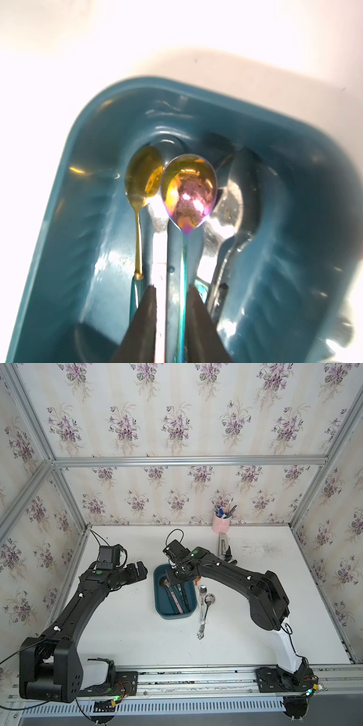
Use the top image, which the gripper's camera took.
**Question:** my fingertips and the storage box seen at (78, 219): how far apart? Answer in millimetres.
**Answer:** 90

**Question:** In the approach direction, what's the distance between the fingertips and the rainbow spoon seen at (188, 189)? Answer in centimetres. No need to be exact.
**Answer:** 6

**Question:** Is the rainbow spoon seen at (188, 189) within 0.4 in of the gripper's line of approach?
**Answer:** No.

